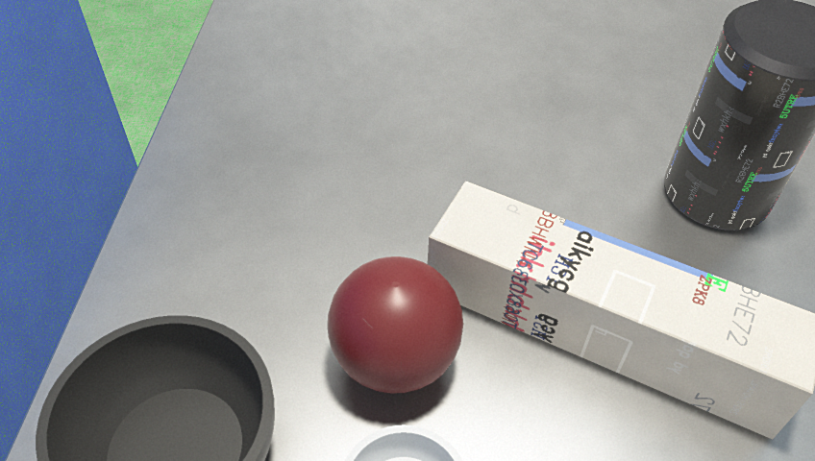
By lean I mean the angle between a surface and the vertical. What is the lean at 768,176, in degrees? 0 degrees
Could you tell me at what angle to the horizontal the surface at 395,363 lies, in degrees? 64 degrees
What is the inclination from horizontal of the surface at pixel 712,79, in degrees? 90 degrees
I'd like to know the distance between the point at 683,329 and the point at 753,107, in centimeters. 12.3 cm
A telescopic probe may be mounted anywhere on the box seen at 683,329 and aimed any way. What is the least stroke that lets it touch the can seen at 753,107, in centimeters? 7.4 cm
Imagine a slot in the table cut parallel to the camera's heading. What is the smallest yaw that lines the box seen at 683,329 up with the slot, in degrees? 64 degrees
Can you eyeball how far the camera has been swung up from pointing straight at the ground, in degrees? 40 degrees
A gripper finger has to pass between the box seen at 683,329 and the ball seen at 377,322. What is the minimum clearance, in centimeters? 1.3 cm
